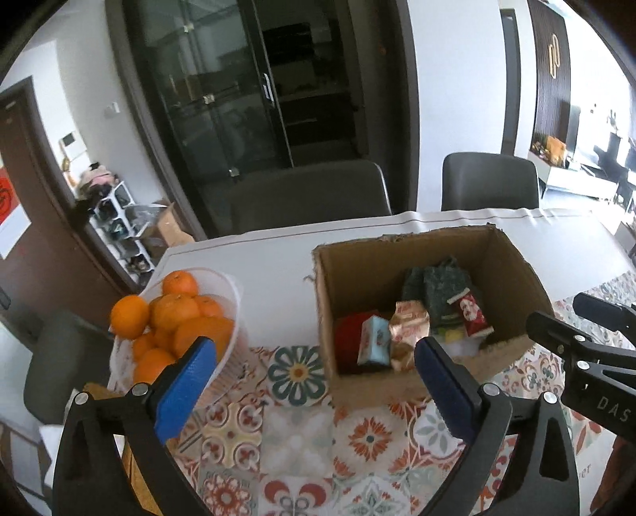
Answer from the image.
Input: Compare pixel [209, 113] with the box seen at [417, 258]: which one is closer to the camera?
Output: the box seen at [417, 258]
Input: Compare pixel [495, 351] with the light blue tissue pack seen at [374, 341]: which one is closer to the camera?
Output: pixel [495, 351]
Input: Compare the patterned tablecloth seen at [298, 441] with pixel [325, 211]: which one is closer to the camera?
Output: the patterned tablecloth seen at [298, 441]
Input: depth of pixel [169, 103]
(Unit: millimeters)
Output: 1005 millimeters
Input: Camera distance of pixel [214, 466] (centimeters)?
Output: 23.3 centimeters
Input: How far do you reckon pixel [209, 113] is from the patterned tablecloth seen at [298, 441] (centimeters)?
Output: 151.4 centimeters
